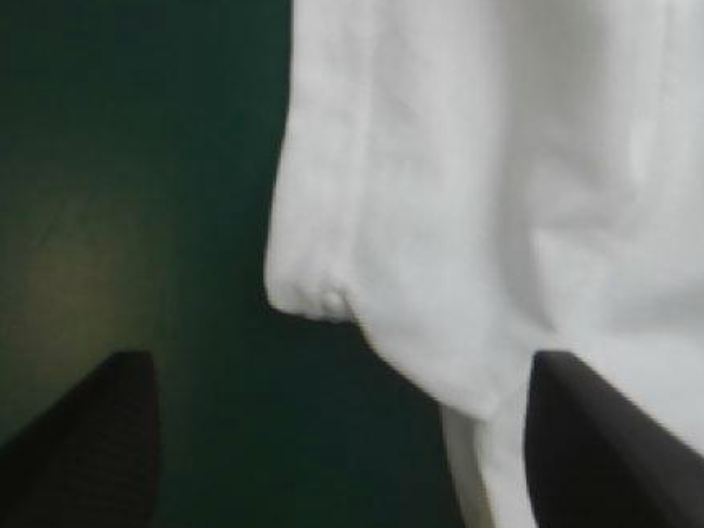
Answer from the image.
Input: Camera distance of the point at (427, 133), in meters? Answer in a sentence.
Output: Along the camera's viewing axis, the point at (427, 133) is 0.212 meters out.
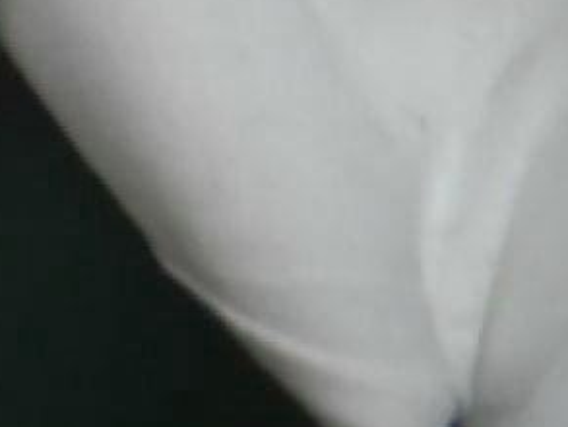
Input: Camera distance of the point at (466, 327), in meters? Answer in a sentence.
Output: Along the camera's viewing axis, the point at (466, 327) is 0.121 meters out.
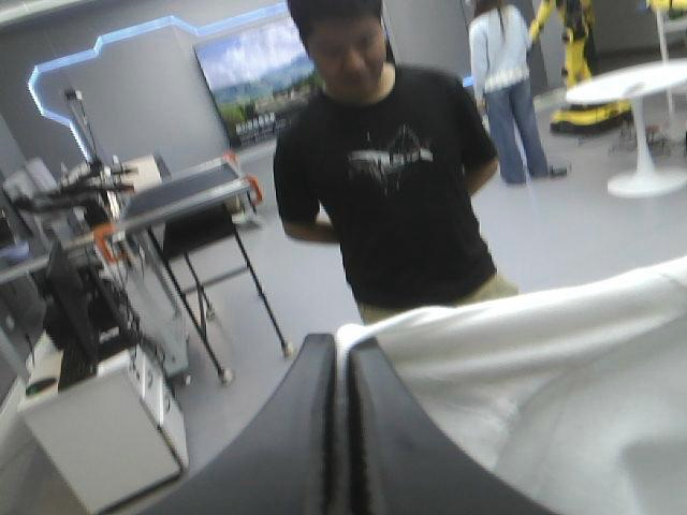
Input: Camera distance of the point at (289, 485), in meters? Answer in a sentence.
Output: Along the camera's viewing axis, the point at (289, 485) is 0.063 meters out.
